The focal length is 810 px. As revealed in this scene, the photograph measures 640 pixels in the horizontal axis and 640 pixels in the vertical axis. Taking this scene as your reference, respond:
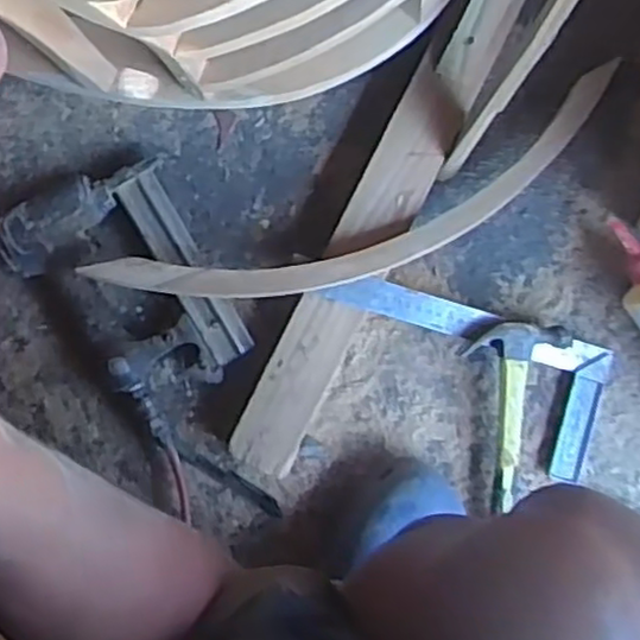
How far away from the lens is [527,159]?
2.395 feet

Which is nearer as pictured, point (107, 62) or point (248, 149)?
point (107, 62)

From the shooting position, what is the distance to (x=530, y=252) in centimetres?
75.6

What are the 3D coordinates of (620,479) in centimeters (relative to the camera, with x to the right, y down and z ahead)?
(25.7, 13.3, 76.3)

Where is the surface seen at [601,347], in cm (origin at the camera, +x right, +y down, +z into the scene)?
(24.2, 2.0, 74.8)

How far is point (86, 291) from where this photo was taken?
0.72m

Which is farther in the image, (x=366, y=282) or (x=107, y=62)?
(x=366, y=282)

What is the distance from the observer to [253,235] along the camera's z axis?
0.76m

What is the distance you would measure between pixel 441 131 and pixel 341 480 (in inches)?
12.82

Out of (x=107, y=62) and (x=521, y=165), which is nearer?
(x=107, y=62)

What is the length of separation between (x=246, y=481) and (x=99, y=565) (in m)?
0.44

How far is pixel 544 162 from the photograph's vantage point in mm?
727

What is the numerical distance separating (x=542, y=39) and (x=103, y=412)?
19.61 inches

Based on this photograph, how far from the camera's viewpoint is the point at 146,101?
0.59m

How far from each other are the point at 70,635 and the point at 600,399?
0.53 metres

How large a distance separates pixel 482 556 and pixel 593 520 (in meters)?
0.05

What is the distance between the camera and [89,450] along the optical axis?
2.522ft

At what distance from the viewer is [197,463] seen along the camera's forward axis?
2.514 ft

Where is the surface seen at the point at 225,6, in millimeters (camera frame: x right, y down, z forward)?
(-48, -160, 395)

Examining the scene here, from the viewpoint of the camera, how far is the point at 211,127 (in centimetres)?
75.3

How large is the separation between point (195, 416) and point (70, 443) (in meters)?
0.12
